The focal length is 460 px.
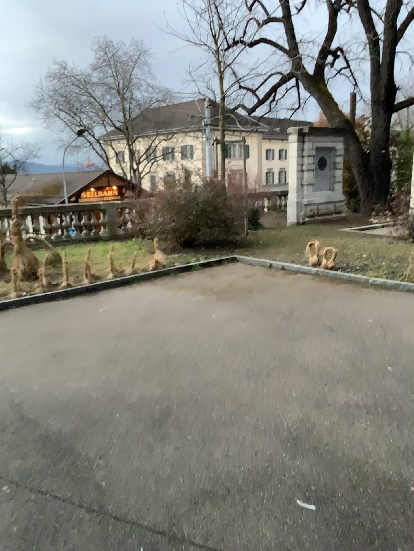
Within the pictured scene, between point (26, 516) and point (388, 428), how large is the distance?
6.63ft

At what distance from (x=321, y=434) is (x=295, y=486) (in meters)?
0.50

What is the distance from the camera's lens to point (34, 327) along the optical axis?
489 centimetres

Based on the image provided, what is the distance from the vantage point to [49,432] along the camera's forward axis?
2.82 metres

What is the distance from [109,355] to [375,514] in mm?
2577

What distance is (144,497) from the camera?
222 cm

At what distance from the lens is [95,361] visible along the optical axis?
3.91 m

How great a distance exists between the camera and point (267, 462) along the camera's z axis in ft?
8.05

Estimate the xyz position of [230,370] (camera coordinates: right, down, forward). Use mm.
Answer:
(196, 802, 3646)

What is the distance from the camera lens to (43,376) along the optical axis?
144 inches

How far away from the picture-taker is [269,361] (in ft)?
12.4

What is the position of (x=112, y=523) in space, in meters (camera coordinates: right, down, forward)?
(-0.42, 1.14, 2.06)

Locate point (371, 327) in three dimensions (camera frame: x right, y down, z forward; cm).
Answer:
(160, 56, 446)

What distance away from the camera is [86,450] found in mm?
2627

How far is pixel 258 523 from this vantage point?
203 cm

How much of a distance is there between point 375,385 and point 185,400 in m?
1.36
